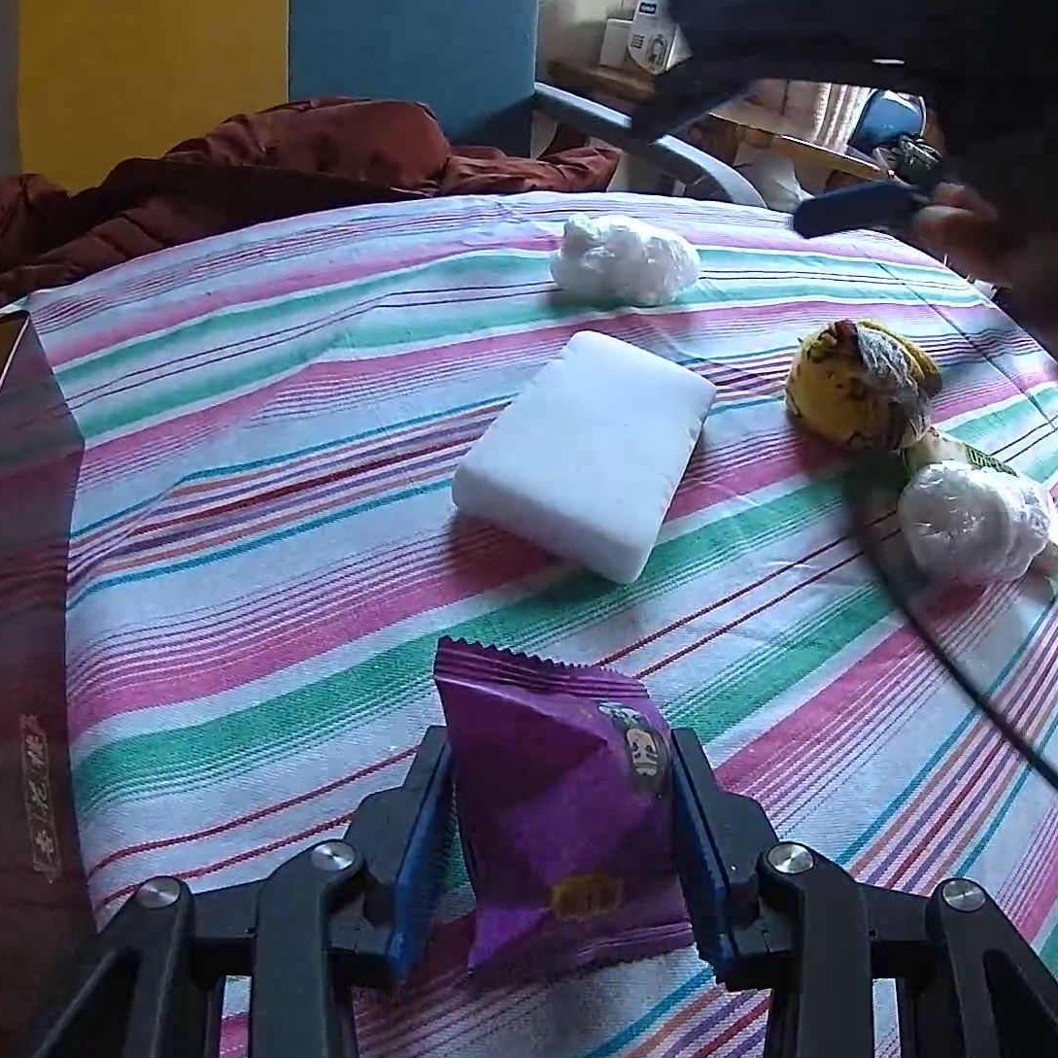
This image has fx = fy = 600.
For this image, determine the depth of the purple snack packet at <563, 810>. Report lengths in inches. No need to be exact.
about 4 inches
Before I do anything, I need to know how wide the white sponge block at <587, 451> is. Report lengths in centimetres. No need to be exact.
about 6 centimetres
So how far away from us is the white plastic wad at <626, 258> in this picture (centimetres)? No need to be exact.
about 24 centimetres
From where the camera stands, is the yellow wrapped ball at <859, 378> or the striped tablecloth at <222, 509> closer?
the striped tablecloth
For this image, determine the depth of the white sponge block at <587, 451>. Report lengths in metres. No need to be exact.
about 0.17 metres
